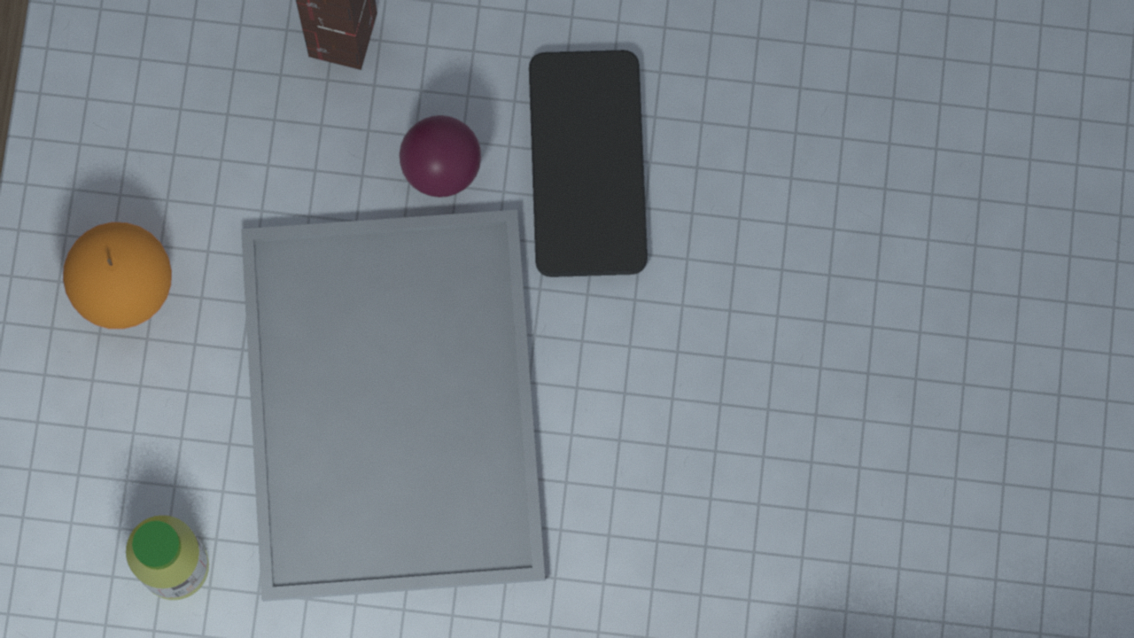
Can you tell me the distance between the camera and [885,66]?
6.859 ft

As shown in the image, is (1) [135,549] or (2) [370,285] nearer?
(1) [135,549]

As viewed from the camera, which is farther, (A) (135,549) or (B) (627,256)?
(B) (627,256)

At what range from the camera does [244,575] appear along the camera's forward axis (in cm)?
200.7

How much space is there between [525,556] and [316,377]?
0.189 m

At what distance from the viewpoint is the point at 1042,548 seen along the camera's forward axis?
6.627ft

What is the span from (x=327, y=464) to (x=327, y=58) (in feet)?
0.942

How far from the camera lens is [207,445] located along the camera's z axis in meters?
2.025

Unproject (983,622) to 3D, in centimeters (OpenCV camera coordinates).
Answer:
(28.2, 20.6, 200.9)

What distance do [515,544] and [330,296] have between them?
8.44 inches

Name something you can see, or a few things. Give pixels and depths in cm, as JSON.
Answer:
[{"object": "ball", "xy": [439, 156], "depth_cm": 201.3}, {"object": "tray", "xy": [391, 406], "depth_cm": 203.0}]

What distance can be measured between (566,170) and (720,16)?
159 mm

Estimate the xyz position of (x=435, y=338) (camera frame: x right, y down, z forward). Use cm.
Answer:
(-9.1, 1.3, 204.1)

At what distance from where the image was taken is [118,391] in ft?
6.667

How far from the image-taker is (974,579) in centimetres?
201.5

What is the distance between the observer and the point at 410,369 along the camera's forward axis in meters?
2.036

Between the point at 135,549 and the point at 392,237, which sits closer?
the point at 135,549

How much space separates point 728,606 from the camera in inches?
79.05
